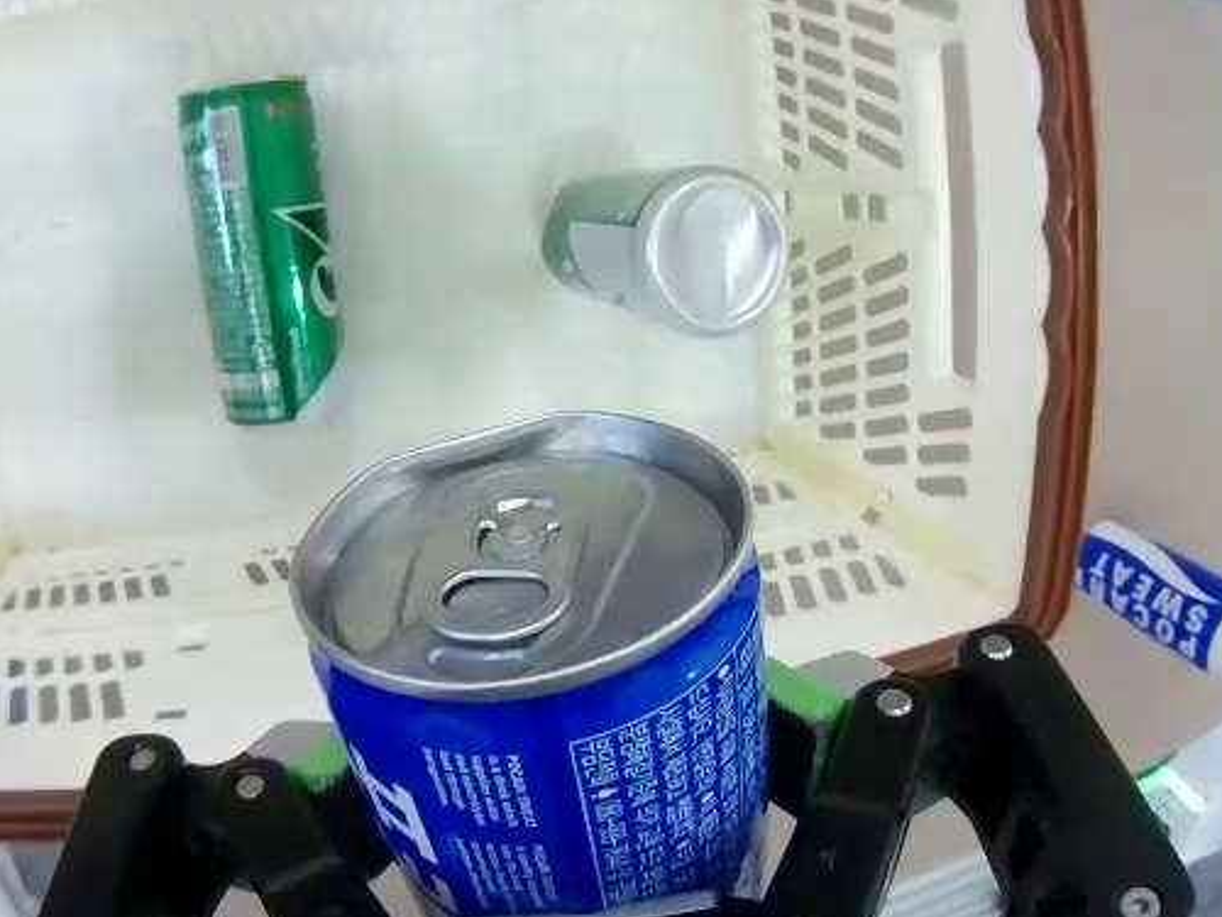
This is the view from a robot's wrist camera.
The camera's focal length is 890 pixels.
- Check which of the blue can seen at (x=538, y=678) and the basket is farther from the camera.
- The basket, it's more distant.
- Tell which is farther away: the silver-topped can seen at (x=668, y=243) or the green can seen at (x=260, y=243).
- Looks like the green can.
- For the green can seen at (x=260, y=243), is its width over 68 mm? True or false?
- False
